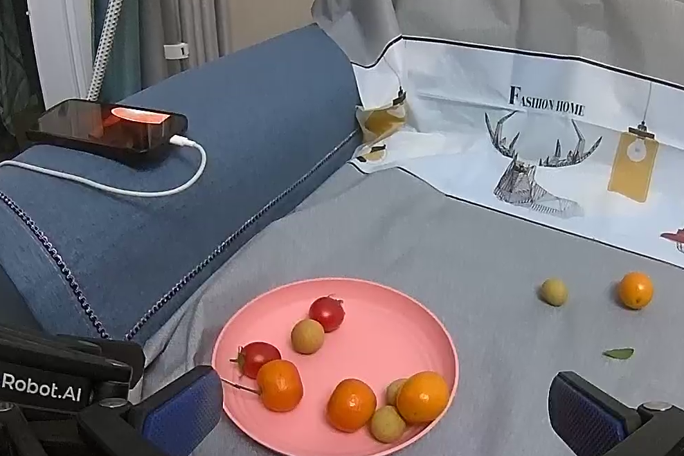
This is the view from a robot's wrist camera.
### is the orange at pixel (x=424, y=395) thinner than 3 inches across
Yes.

